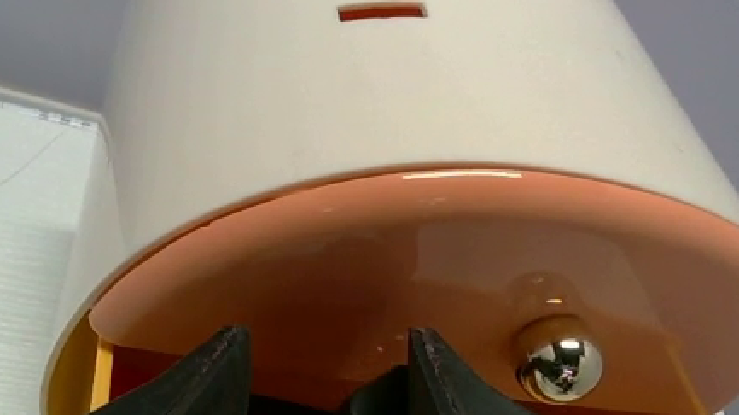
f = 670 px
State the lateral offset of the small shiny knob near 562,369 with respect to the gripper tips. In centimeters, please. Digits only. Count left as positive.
-5.8

